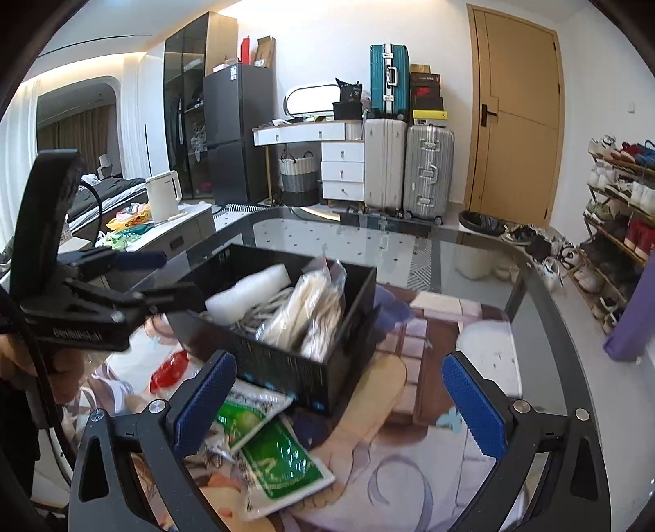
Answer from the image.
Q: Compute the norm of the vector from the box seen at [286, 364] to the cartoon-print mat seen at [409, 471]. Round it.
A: about 0.12 m
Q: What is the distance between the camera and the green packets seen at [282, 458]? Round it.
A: about 0.14 m
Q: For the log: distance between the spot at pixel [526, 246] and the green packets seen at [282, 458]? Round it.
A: about 1.94 m
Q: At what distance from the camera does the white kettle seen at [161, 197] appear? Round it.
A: about 0.89 m
